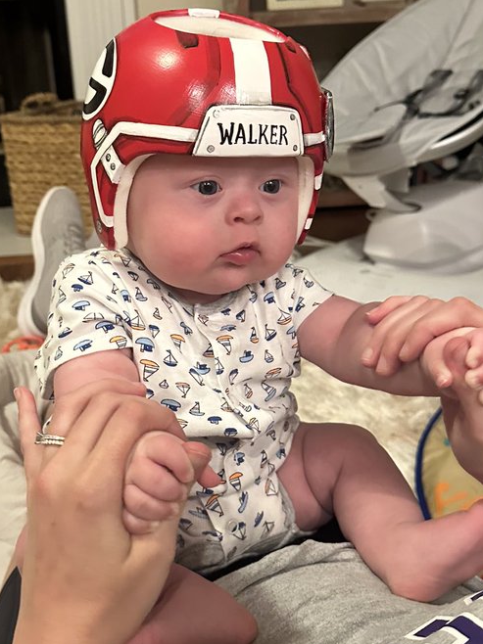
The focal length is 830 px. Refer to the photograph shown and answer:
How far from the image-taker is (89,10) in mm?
2911

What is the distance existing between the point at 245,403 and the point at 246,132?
24cm

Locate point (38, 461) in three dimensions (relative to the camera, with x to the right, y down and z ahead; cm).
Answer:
(-12, 8, 48)

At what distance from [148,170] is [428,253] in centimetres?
145

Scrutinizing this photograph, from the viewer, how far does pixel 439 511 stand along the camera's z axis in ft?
3.61

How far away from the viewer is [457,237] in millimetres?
2038

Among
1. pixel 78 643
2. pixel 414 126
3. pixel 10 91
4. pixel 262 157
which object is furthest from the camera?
pixel 10 91

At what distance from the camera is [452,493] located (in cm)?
111

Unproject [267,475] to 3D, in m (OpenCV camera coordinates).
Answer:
(0.02, 0.14, 0.77)

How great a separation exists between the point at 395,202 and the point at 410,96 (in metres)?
0.33

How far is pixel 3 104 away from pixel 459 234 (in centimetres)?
202

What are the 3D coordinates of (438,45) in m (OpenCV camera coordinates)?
(0.53, -0.74, 2.23)

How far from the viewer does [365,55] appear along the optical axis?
2234 millimetres

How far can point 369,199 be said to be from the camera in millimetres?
2019

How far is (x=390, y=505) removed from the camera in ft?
2.40

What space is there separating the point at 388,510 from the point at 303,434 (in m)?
0.13

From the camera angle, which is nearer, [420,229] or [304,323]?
[304,323]

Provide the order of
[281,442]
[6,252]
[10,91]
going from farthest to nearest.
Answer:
[10,91] → [6,252] → [281,442]

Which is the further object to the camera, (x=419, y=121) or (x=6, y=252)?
(x=6, y=252)

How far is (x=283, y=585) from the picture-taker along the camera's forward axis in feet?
2.18

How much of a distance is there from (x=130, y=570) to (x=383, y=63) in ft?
6.58

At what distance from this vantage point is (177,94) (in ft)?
2.05

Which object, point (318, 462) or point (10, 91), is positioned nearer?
point (318, 462)
